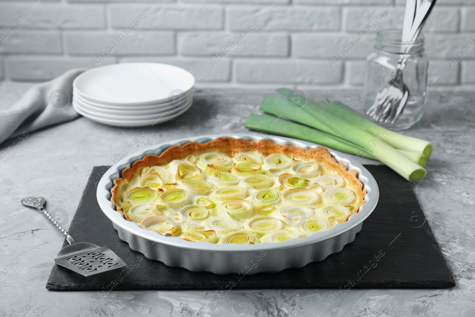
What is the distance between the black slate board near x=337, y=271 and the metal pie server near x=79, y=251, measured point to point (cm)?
25.4
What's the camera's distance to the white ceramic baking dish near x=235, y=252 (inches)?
26.9
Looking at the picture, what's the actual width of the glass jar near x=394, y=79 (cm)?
8.5
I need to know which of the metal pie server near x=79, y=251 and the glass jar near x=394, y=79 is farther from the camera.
glass jar
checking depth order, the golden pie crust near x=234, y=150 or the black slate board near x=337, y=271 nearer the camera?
black slate board
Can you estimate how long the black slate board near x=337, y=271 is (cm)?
38.1
